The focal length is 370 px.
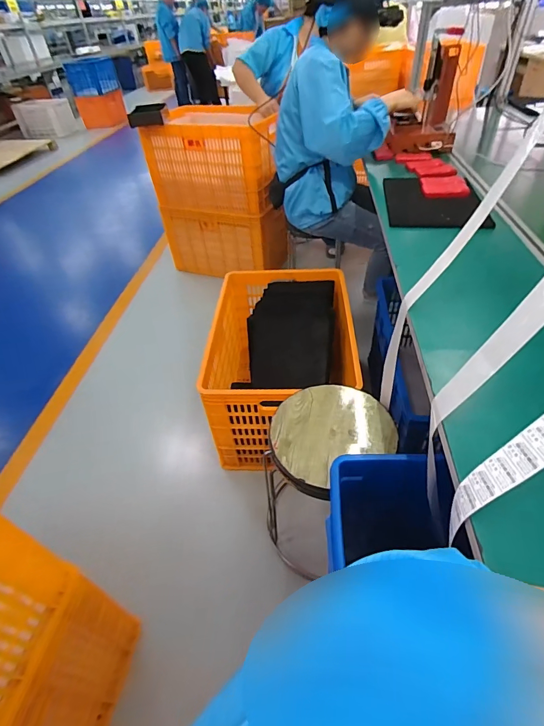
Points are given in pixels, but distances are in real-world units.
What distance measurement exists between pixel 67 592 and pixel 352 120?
1419mm

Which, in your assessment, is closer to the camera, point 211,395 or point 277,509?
point 211,395

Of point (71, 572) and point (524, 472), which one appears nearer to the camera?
point (524, 472)

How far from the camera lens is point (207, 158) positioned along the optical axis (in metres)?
1.687

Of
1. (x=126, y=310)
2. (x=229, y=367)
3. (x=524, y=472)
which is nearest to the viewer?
(x=524, y=472)

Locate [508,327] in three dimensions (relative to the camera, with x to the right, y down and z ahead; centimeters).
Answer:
(28.0, -4.2, 44.1)

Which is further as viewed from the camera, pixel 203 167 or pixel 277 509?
pixel 203 167

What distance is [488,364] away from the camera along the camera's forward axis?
18.05 inches

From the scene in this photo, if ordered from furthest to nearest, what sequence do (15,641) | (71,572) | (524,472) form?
(71,572) > (15,641) > (524,472)

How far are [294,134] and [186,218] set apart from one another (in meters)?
0.855

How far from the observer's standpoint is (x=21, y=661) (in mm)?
624

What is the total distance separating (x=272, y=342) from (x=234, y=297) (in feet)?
1.320

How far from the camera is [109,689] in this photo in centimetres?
87.0

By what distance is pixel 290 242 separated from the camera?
1.707 metres

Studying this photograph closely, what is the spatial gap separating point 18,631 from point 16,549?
0.132 metres

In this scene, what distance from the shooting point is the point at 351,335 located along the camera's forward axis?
1.132 metres

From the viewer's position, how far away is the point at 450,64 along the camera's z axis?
1.231 metres

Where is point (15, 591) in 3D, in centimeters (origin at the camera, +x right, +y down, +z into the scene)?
(-42.0, 37.4, 60.9)

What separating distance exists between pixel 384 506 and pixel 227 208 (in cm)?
155.6

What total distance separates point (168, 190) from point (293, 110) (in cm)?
84.0

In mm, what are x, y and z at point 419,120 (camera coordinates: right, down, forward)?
(535, -878, 1346)

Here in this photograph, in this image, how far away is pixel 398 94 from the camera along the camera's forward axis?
1216 millimetres

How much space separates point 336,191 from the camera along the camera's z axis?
1.402m
